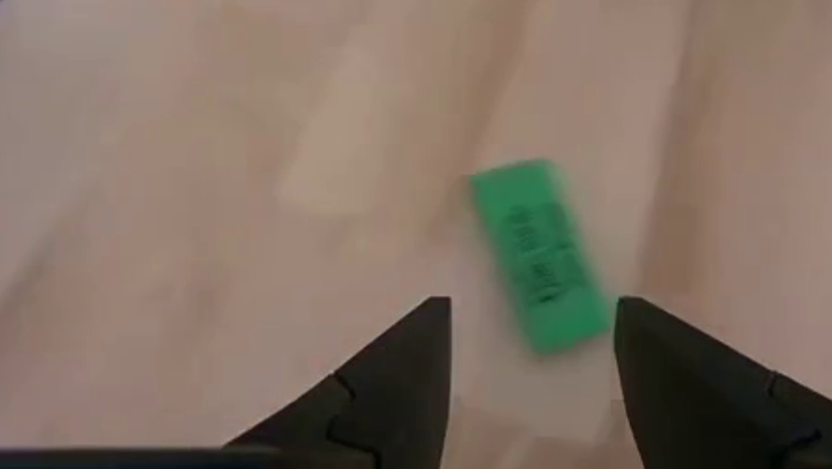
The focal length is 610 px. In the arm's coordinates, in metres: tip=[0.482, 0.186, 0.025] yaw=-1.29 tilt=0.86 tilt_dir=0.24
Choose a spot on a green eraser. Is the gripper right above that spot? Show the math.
Green eraser: at (536, 252)
Going straight down, the gripper lands at: (529, 366)
Error right in the picture ≈ 0.002 m
Error up in the picture ≈ 0.026 m
Picture right, in the arm's axes = (cos(yaw), sin(yaw)) = (cos(-1.29), sin(-1.29)) = (0.277, -0.961)
Picture up, in the arm's axes = (-sin(yaw), cos(yaw)) = (0.961, 0.277)
Move = error right * picture right + error up * picture up = 0.002 * (0.277, -0.961) + 0.026 * (0.961, 0.277) = (0.026, 0.005) m
Target = tip + move = (0.482, 0.186) + (0.026, 0.005) = (0.508, 0.191) m
Length of the move = sqrt(0.026^2 + 0.005^2) = 0.026 m
Lined up (within 0.02 m)? 0.026 >= 0.02, so no
